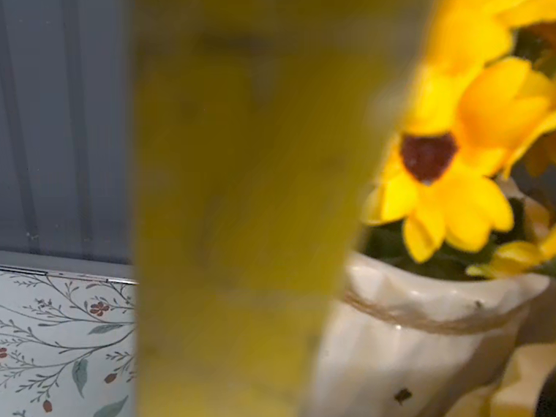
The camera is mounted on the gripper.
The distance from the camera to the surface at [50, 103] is 377 millimeters.
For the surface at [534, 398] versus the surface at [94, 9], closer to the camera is the surface at [534, 398].
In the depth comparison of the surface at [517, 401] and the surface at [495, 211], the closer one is the surface at [495, 211].
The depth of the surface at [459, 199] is 106 millimeters.
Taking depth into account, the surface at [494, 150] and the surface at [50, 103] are 354 millimeters apart.
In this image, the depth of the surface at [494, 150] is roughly 108 millimeters.
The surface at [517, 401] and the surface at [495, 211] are 48 millimeters apart.
